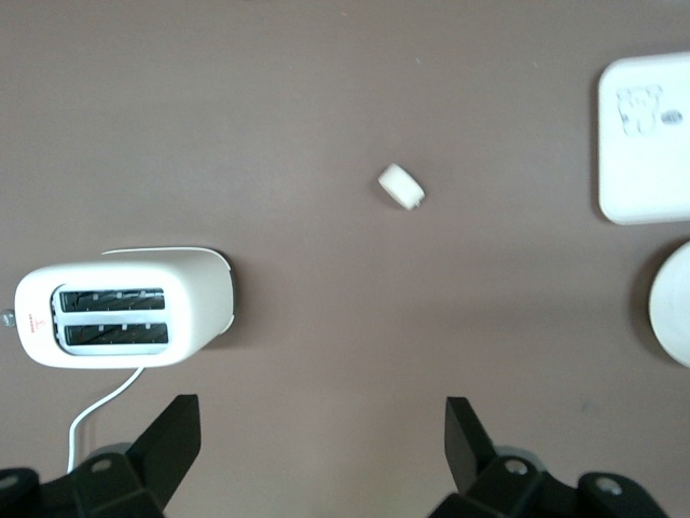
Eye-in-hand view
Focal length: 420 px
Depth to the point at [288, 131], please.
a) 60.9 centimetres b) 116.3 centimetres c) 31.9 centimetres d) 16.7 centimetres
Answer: a
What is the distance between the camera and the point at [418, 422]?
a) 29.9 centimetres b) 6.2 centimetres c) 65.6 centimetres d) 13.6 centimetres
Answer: c
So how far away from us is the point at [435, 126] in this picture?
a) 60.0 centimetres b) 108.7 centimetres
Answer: a
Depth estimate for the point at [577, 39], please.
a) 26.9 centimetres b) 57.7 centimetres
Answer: b
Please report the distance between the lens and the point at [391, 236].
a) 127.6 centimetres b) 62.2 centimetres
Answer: b
